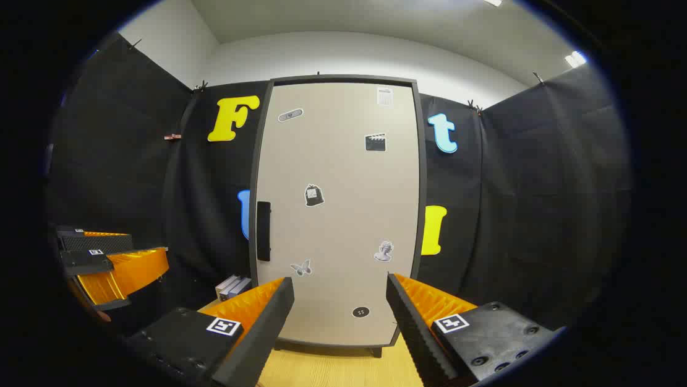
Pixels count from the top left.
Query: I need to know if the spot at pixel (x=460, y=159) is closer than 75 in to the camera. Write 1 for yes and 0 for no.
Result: 1
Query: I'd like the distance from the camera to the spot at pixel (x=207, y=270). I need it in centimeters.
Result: 82.9 cm
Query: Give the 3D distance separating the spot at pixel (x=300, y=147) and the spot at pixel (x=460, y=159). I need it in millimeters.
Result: 956 mm
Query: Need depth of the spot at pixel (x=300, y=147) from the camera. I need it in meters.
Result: 0.389 m
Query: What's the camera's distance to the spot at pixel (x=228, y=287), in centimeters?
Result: 50.4 cm
